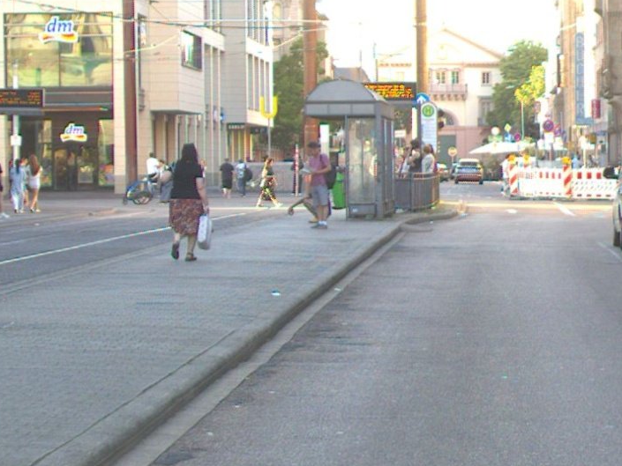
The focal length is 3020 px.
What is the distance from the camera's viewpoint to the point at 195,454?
15.9 meters

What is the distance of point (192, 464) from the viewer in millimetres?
15410

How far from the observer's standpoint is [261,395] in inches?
779

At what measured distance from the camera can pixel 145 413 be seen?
16.6 m

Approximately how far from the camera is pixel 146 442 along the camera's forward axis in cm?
1520

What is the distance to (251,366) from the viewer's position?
69.7 feet
